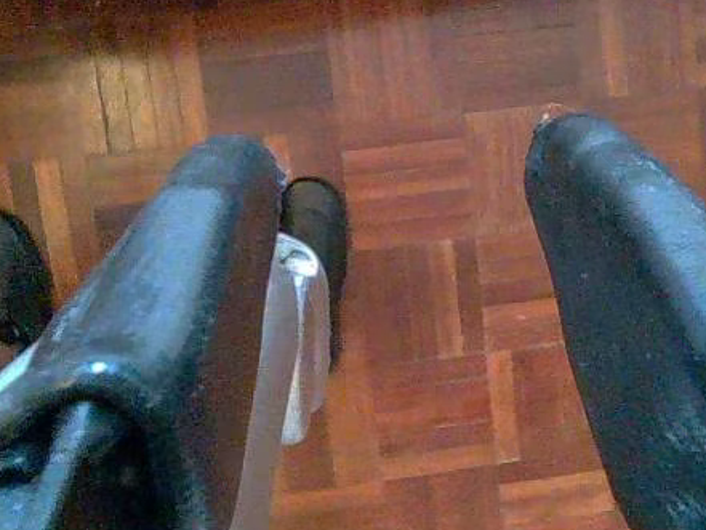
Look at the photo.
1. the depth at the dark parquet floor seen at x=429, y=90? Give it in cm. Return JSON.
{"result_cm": 65.2}
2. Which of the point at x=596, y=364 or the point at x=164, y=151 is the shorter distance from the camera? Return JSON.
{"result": "point at x=596, y=364"}
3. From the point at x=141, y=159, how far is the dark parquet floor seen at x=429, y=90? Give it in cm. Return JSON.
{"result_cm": 30.7}
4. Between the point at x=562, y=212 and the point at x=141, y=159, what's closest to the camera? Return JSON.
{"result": "point at x=562, y=212"}
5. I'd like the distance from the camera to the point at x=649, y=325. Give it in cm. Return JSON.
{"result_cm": 6.1}
